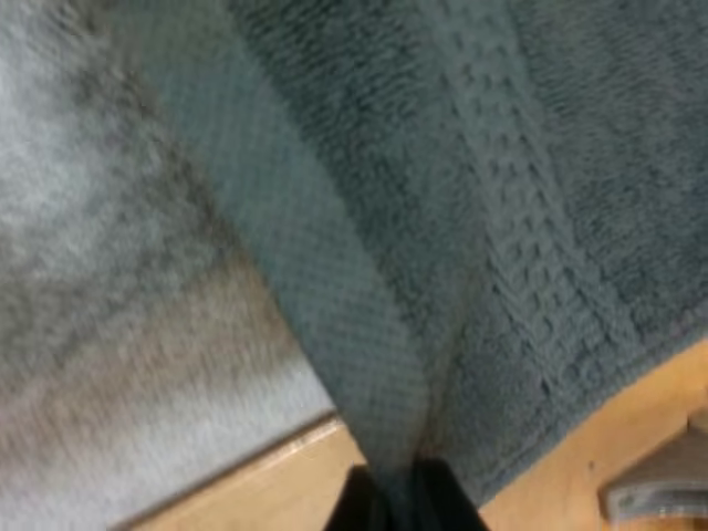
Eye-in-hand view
what depth is the surface at (59, 169) at Approximately 13.7 cm.
What's the range from the camera to the surface at (666, 282)? Approximately 14.7 cm.
Less than 8.5 cm between the lens and the surface at (303, 457)? True or false? False.
Please identify which of the surface at (58, 231) and the surface at (127, 83) is nearest the camera. The surface at (127, 83).
How far does the surface at (230, 382) lie from the point of view of this shot? Approximately 17.6 cm.
What's the depth of the surface at (667, 236) in this frame? Approximately 15.0 cm.
The surface at (667, 236) and the surface at (58, 231): distance? Approximately 13.1 cm.
how far away is the surface at (59, 169) from the surface at (666, 282) Approximately 13.0 cm.
